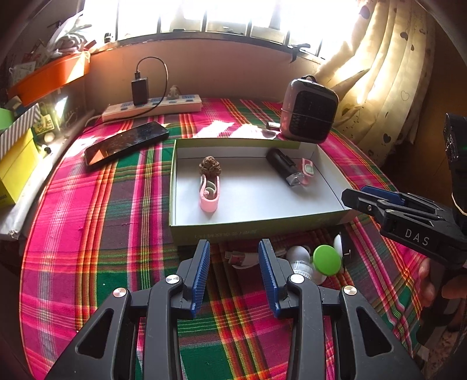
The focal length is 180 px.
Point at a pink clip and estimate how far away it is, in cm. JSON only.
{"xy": [208, 205], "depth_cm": 19.2}
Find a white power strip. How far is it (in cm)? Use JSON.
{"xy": [187, 103], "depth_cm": 37.3}
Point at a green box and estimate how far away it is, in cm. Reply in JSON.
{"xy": [258, 205], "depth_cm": 21.9}
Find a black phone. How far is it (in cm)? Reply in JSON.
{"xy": [122, 144], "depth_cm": 25.5}
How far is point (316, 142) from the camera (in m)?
0.350
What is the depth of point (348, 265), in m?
0.176
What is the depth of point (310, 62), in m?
0.462
